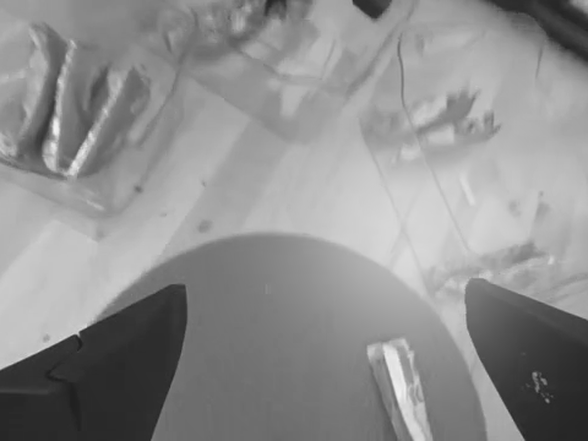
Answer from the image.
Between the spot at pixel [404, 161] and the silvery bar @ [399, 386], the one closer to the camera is the silvery bar @ [399, 386].
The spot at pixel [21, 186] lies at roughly 33.4 cm from the camera.
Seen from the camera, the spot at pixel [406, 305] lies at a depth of 38.7 cm.
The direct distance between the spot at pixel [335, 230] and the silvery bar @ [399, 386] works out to 15.2 cm.
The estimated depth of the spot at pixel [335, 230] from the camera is 39.4 cm.
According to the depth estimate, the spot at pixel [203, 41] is 42.7 cm from the camera.
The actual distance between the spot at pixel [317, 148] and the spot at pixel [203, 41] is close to 17.1 cm.
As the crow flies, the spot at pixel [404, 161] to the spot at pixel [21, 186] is 37.4 cm.
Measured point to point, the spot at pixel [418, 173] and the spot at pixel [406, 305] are 14.8 cm apart.
